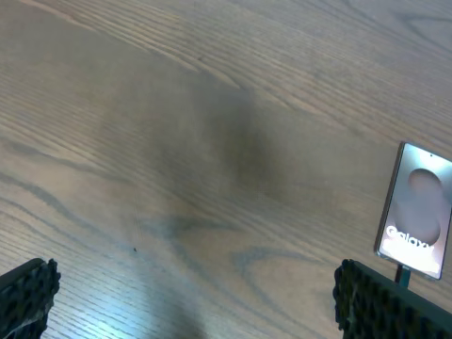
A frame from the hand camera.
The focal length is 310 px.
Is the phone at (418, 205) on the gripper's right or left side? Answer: right
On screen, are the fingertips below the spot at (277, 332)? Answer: no
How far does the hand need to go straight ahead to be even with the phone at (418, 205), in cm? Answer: 25.8
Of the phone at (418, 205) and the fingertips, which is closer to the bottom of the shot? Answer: the fingertips
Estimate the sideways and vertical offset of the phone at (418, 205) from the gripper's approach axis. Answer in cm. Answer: 28.4 to the right, then 14.0 down
